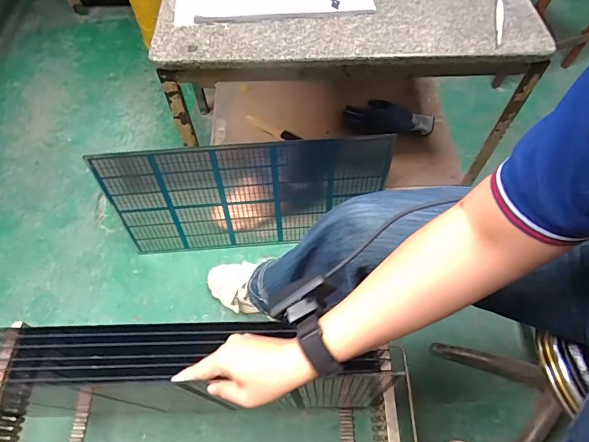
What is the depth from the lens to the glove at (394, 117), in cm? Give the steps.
Opposite edges: (342, 116), (434, 118)
Actual size across the line of sight ≈ 23.5 cm
Size in pixels = sqrt((434 - 342)^2 + (118 - 116)^2) = 92 px
Focal length ≈ 400 px
Distance = focal length * actual size / size in pixels = 400 * 23.5 / 92 = 102.2 cm
